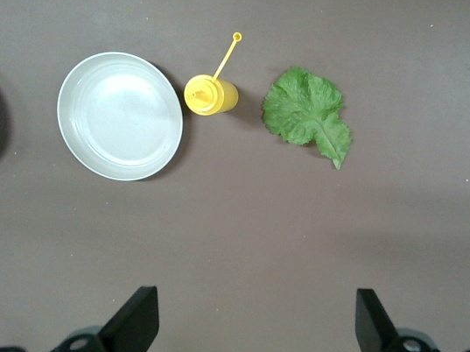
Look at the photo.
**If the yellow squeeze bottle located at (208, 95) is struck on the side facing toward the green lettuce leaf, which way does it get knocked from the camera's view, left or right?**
Left.

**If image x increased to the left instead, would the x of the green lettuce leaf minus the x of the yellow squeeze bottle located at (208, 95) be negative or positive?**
Negative.

